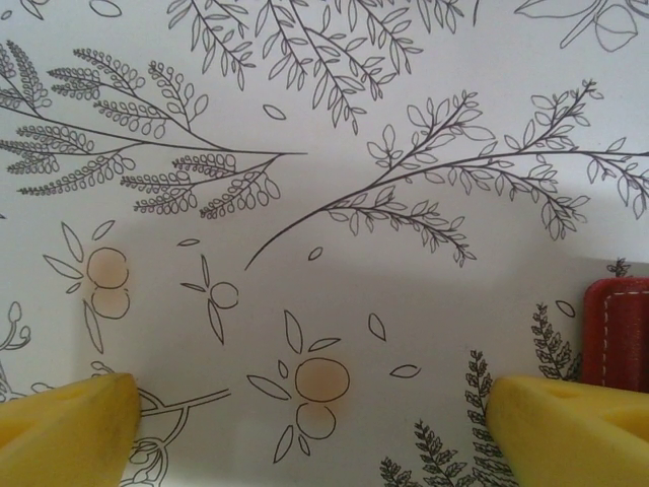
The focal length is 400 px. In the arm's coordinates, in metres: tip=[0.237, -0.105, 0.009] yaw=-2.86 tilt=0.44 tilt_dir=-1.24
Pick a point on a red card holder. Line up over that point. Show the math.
Red card holder: at (616, 301)
Where the gripper would land: (335, 388)
Error right in the picture: about 0.060 m
Error up in the picture: about 0.021 m
Picture right, in the arm's axes = (cos(yaw), sin(yaw)) = (cos(-2.86), sin(-2.86)) = (-0.961, -0.278)
Picture up, in the arm's axes = (-sin(yaw), cos(yaw)) = (0.278, -0.961)
Move = error right * picture right + error up * picture up = 0.060 * (-0.961, -0.278) + 0.021 * (0.278, -0.961) = (-0.052, -0.037) m
Target = tip + move = (0.237, -0.105) + (-0.052, -0.037) = (0.185, -0.142) m
Length of the move = sqrt((-0.052)^2 + (-0.037)^2) = 0.064 m
Lined up before the move (within 0.02 m)? 0.064 >= 0.02, so no
